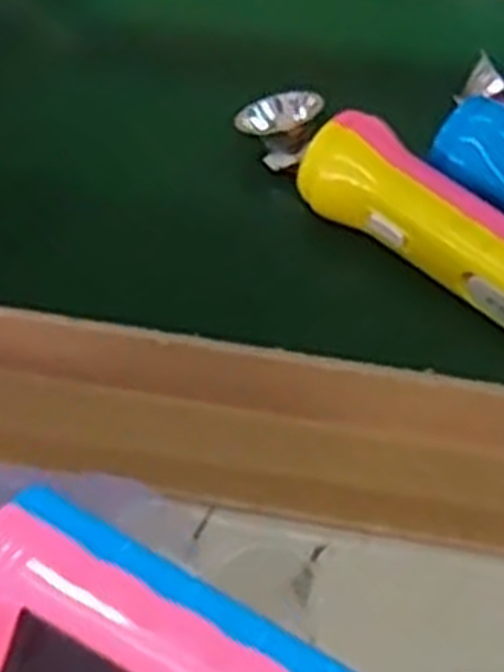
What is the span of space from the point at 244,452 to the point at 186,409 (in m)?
0.030

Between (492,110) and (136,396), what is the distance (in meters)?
0.212

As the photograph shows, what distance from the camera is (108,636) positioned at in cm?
23.0

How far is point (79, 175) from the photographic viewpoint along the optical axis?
0.632m

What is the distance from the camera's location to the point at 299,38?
2.108 ft

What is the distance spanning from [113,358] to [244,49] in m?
0.242

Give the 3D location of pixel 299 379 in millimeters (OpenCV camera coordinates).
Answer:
(19, 17, 447)

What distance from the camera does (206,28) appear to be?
2.136 ft

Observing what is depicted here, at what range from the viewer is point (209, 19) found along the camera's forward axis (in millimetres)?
659

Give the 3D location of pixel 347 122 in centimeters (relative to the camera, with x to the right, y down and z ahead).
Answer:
(4.5, -9.9, 51.7)

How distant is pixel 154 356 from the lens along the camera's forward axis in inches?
18.24

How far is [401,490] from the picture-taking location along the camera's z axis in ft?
1.487

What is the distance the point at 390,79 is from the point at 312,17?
0.061 m

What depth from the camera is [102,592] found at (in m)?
0.233

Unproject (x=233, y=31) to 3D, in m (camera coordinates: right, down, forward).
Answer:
(-0.009, -0.174, 0.648)

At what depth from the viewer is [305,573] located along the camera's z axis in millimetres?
441
